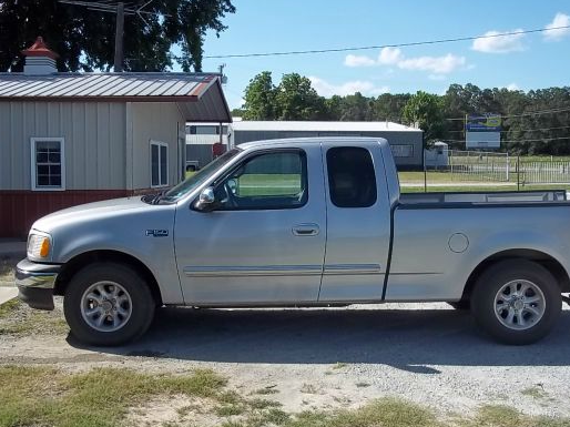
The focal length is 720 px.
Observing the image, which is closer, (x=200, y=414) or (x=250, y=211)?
(x=200, y=414)

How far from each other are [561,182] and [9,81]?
28422mm

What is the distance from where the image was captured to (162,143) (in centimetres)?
1660

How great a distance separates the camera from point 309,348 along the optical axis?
6646 millimetres

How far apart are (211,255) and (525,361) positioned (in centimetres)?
290

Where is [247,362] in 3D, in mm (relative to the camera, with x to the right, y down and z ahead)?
(-321, 1284, 6223)

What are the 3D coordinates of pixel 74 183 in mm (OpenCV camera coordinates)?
(-4177, -595, 14335)

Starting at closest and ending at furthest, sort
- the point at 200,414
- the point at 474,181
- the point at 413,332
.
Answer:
the point at 200,414
the point at 413,332
the point at 474,181

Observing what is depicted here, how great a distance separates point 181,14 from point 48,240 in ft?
85.5

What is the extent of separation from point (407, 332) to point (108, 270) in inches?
118

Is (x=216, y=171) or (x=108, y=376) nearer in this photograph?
(x=108, y=376)

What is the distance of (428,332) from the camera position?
726 cm

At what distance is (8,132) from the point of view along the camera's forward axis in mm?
14169

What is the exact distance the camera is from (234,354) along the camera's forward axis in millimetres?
6461

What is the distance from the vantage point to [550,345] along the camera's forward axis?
6787mm

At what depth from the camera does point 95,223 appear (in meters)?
6.43

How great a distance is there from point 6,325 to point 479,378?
15.5 feet

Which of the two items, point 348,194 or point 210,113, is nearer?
point 348,194

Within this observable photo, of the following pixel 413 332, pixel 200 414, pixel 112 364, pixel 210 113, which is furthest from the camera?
pixel 210 113

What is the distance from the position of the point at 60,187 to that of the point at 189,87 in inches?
128

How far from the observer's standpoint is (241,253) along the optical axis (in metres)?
6.45

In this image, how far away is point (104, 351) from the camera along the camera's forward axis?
6.51m

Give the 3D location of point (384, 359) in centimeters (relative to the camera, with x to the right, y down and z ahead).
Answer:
(86, 127, 627)
